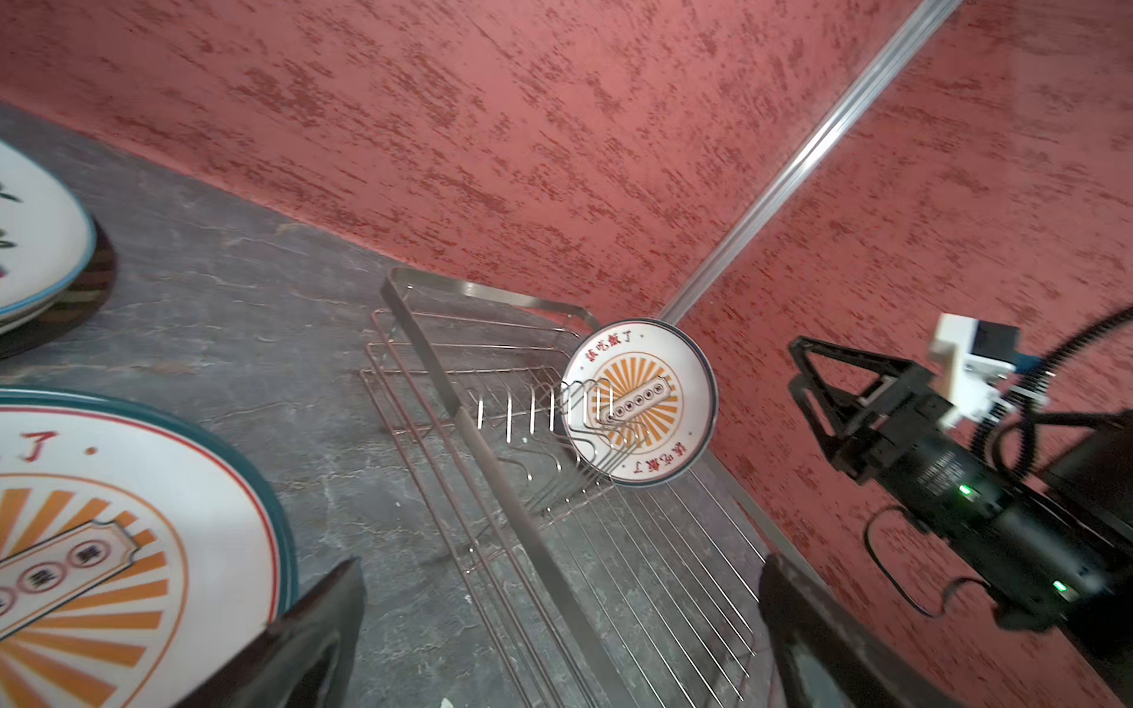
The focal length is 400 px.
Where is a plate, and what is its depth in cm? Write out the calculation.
Pixel: (639, 399)
Edges: (581, 344), (696, 458)
Apparent size = √((696 − 581)² + (458 − 344)²) = 162 px
Real size ≈ 17.8 cm
Depth = focal length × real size ÷ apparent size = 400 × 17.8 ÷ 162 = 44.0 cm
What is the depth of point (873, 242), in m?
0.698
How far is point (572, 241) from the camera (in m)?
0.687
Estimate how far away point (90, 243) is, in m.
0.236
